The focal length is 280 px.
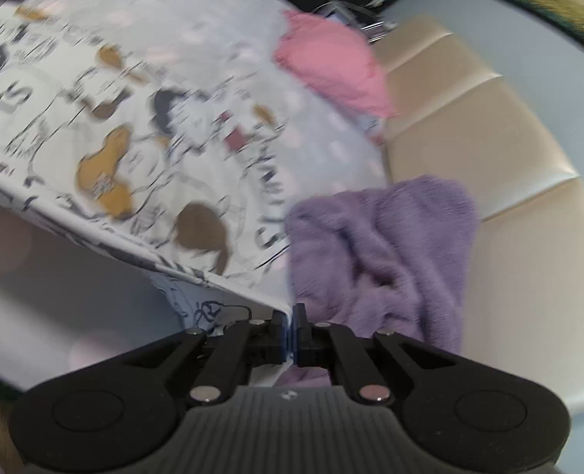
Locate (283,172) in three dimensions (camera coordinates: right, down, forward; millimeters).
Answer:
(-15, -123, 547)

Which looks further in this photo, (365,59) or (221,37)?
(365,59)

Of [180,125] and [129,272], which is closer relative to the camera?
[129,272]

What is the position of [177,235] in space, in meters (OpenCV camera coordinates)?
(-0.146, -0.003, 0.350)

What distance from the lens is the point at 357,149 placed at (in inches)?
32.75

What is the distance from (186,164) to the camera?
0.401 m

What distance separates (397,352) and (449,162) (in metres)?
0.821

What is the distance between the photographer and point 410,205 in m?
0.515

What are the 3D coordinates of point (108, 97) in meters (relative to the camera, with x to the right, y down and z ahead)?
(-0.280, -0.216, 0.341)

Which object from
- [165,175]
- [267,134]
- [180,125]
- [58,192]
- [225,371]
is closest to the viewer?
[225,371]

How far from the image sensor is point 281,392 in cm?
5.7

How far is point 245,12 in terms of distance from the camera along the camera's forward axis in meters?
0.800

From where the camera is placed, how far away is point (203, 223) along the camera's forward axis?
0.383 m

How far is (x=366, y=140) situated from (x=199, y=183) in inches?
27.30

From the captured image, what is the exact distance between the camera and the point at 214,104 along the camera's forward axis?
0.492 m

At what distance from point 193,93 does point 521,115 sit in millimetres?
824

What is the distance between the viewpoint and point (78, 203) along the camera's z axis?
0.270 metres

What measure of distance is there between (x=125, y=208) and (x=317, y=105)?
649 millimetres

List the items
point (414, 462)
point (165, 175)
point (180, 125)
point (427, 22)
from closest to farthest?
point (414, 462) < point (165, 175) < point (180, 125) < point (427, 22)

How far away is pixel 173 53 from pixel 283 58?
394 millimetres

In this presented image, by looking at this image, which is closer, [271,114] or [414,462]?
[414,462]

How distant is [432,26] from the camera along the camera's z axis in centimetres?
103.2

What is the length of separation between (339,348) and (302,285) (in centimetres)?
35.3
